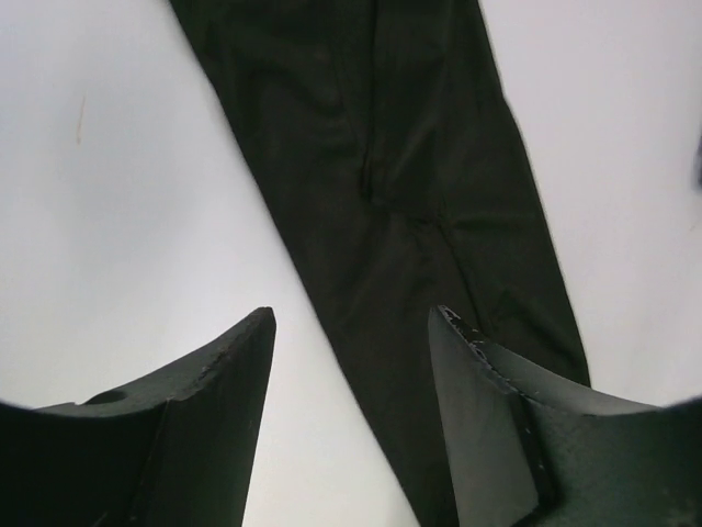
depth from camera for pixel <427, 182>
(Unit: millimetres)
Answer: Roughly 318 millimetres.
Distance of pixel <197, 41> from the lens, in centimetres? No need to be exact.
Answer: Roughly 24 centimetres.
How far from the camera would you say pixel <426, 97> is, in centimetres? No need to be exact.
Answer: Roughly 31 centimetres.
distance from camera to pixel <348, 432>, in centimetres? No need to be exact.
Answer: Roughly 33 centimetres.
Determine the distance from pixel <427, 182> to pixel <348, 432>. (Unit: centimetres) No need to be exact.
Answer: Roughly 20 centimetres.
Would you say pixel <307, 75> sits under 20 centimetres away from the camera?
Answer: No.
